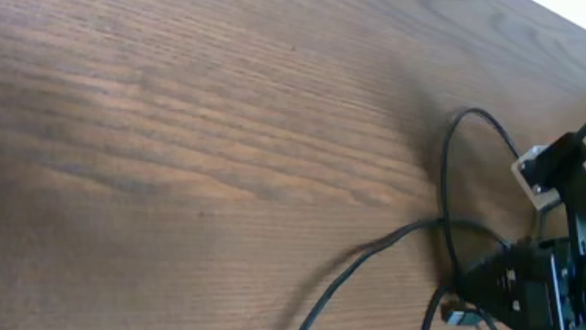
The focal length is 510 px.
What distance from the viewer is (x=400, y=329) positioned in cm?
34.4

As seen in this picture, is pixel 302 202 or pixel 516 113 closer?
pixel 302 202

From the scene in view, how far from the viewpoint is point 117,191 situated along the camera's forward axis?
0.283m

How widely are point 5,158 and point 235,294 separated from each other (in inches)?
5.29

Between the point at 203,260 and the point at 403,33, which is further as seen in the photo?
the point at 403,33

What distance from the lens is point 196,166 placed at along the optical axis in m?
0.315

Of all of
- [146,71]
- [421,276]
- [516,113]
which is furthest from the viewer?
[516,113]

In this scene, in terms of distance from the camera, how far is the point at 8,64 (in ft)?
0.927

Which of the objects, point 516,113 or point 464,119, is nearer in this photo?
point 464,119

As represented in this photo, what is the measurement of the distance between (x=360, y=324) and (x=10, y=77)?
0.808 ft

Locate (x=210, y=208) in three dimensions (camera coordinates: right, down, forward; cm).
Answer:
(-4.8, 2.6, 30.8)

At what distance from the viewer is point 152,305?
26.6 cm

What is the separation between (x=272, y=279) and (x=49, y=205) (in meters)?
0.127

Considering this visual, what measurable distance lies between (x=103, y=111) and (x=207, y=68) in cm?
8.0

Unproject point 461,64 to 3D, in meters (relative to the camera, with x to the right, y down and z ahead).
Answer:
(0.183, -0.109, 0.541)

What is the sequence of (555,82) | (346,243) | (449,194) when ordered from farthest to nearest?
1. (555,82)
2. (449,194)
3. (346,243)

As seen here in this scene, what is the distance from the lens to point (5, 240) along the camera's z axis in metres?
0.245

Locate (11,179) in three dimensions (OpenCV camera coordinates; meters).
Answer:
(-0.134, 0.007, 0.258)

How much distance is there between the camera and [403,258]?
37.3cm

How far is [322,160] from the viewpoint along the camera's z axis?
0.373 meters

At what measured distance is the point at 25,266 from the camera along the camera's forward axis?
24.4 centimetres

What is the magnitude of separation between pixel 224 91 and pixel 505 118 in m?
0.345

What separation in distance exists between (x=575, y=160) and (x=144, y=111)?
0.900 ft
